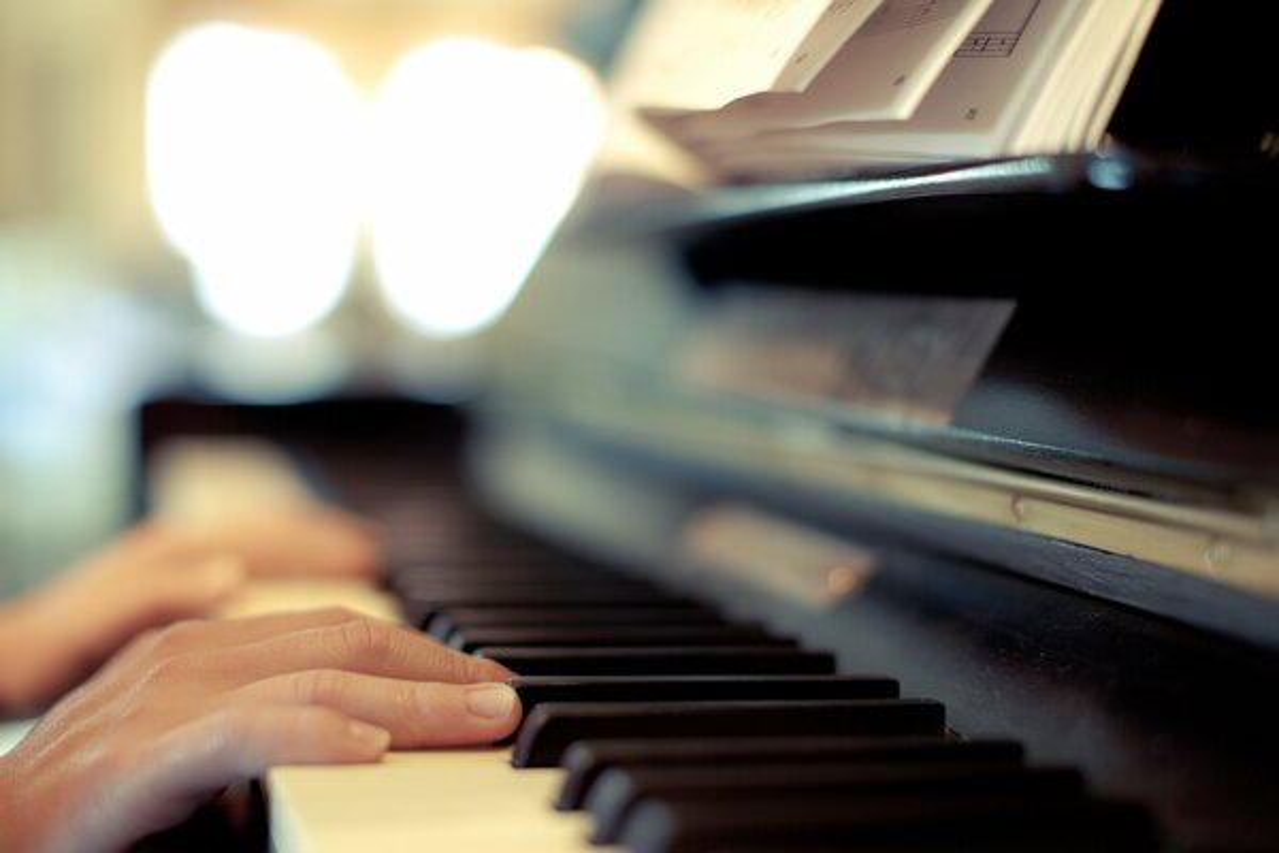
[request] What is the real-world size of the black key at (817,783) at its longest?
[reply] About 92 millimeters
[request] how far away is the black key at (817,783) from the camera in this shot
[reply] About 441 millimeters
